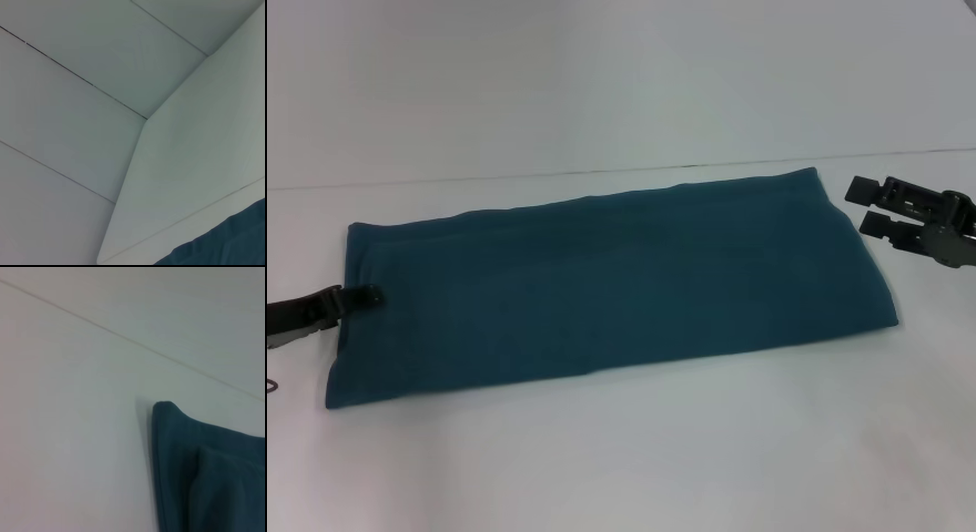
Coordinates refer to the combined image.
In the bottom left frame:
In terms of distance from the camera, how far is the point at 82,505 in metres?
0.196

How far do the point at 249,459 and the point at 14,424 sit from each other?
194mm

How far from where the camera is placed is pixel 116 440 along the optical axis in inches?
9.38

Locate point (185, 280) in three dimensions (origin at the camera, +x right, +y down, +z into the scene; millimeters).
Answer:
(75, -170, 483)

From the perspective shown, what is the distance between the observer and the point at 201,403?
315 mm

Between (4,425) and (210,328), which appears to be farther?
(210,328)

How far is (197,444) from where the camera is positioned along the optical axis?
0.888 feet

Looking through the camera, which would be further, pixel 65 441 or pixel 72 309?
pixel 72 309

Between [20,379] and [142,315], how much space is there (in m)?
0.177

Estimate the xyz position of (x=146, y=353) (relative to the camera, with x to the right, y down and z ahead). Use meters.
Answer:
(0.014, -0.045, 0.325)

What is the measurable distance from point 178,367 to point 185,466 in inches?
4.74

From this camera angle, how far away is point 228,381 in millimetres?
364

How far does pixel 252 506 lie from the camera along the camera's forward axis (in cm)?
23.6

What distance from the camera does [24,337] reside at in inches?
10.23

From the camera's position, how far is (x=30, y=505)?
0.600ft

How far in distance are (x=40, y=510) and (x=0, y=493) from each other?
0.075 ft

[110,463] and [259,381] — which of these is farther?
[259,381]

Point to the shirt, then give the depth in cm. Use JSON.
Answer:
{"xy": [233, 488], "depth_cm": 23.7}
